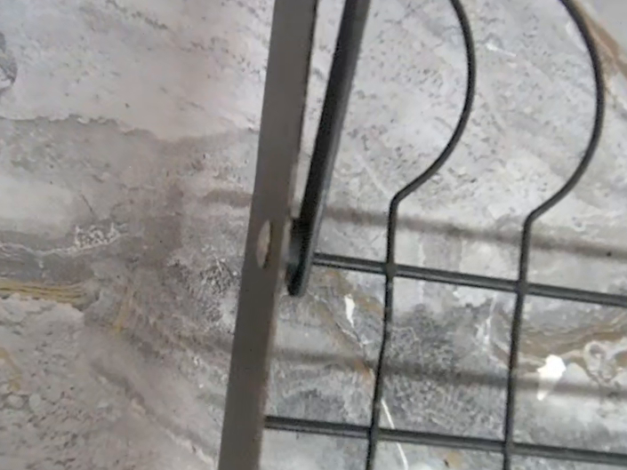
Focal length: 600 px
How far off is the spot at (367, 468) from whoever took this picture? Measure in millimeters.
163 mm, roughly.
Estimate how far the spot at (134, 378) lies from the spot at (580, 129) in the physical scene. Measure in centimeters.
Roughly 15 cm.
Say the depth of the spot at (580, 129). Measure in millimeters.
The camera is 198 mm from the spot at (580, 129).
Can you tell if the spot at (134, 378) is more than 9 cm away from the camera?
Yep.
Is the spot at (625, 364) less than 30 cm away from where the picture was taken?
Yep.
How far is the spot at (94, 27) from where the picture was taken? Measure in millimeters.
Depth: 167 mm.
